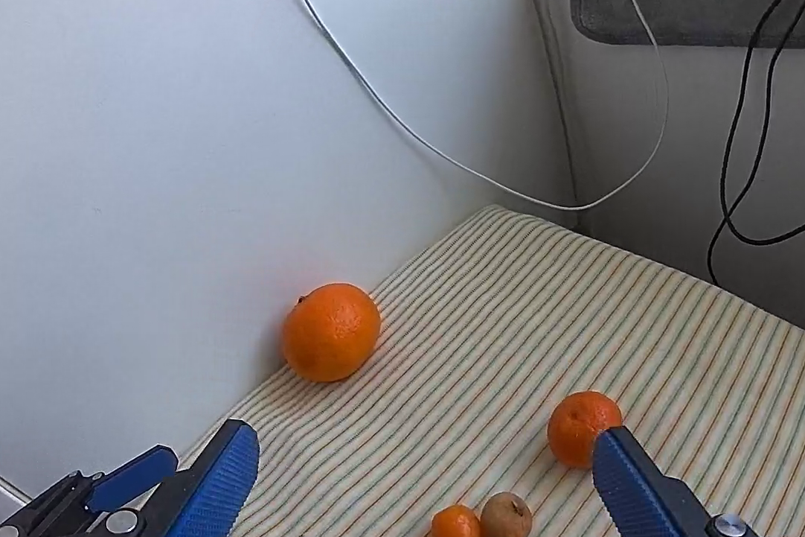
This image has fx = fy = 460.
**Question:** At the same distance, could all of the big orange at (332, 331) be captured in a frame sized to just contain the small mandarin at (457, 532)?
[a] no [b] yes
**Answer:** a

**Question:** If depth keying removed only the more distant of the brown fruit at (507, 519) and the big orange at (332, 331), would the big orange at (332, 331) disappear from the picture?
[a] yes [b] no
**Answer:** a

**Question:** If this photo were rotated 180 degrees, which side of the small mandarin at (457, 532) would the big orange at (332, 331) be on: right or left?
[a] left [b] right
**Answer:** b

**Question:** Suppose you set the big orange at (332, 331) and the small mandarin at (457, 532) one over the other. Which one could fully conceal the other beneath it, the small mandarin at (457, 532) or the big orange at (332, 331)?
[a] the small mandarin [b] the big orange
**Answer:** b

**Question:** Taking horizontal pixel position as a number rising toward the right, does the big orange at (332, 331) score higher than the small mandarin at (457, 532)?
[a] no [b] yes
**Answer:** a

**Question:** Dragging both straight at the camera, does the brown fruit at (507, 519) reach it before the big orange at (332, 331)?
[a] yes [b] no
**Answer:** a

